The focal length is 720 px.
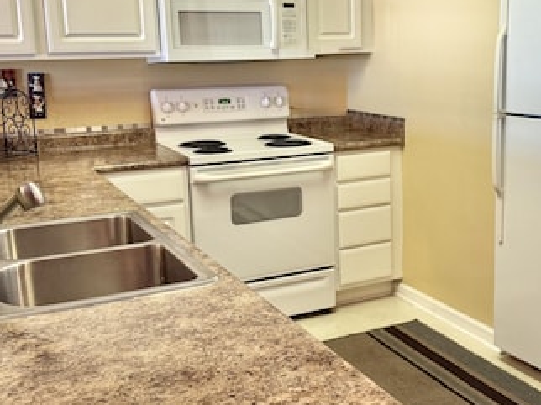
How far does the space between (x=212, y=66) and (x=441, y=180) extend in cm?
139

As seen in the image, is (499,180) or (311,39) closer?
(499,180)

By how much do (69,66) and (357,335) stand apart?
193 centimetres

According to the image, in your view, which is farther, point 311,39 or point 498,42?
point 311,39

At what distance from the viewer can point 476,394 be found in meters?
2.83

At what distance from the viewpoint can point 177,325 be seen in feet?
4.56

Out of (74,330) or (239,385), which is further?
(74,330)

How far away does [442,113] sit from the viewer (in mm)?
3387

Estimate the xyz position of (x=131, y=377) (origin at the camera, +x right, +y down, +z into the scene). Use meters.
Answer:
(-0.21, 0.28, 1.18)

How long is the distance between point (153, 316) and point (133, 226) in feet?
2.68

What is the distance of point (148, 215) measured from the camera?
7.31 feet

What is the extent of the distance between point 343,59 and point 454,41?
1066mm

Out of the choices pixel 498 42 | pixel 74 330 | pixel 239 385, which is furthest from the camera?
pixel 498 42

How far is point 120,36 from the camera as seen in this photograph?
341 cm

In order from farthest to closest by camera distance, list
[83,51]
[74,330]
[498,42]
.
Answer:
[83,51]
[498,42]
[74,330]

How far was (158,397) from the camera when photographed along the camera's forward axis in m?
1.11

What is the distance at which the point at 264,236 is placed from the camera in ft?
11.6

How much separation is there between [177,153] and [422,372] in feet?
4.99

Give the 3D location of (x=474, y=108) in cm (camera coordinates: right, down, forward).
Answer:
(92, -43, 315)

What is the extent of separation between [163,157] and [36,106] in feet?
2.27

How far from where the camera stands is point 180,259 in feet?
5.93

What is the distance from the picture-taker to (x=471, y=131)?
3192mm

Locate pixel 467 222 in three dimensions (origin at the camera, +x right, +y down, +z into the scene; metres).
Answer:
(0.93, 0.10, 3.31)
